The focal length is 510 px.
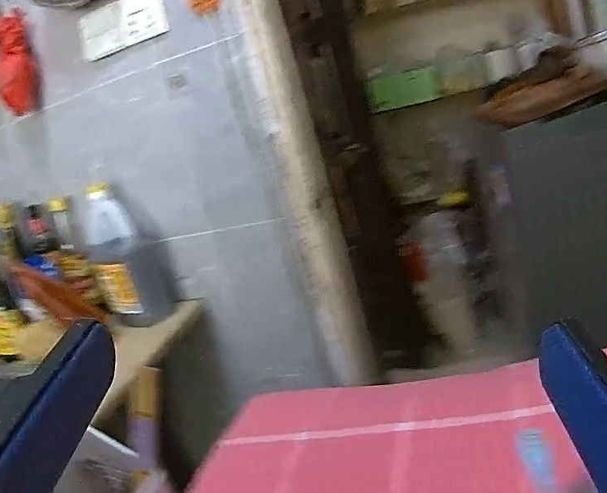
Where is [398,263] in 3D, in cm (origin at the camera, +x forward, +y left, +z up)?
(162.8, -30.6, -5.9)

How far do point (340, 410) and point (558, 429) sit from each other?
0.697ft

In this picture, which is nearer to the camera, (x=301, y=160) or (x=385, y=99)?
(x=301, y=160)

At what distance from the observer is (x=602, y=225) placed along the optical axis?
3.381 feet

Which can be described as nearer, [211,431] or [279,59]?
[279,59]

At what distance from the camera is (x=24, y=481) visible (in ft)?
0.225

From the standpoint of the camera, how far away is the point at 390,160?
207.4cm

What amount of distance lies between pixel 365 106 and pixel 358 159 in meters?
0.216

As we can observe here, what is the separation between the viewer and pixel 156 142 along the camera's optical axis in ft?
2.681

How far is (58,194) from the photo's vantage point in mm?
909

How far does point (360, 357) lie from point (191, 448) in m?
0.468

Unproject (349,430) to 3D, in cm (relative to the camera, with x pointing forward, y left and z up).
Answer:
(45.0, -4.2, -17.2)

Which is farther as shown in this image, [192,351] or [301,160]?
[192,351]

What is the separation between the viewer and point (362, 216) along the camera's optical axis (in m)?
1.582

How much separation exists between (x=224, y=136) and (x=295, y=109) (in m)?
0.120

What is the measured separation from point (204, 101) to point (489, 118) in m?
0.705

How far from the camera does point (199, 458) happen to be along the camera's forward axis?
1.070 m

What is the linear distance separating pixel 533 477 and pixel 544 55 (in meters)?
1.251

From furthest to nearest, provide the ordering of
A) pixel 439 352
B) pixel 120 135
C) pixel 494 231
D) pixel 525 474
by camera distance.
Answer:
pixel 439 352 → pixel 494 231 → pixel 120 135 → pixel 525 474

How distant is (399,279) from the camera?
1.642 meters

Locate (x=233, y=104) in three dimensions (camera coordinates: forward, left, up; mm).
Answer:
(764, 109, 218)

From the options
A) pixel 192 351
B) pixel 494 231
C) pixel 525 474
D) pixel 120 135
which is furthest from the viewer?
pixel 494 231

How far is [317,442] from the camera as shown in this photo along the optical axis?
1.479 ft
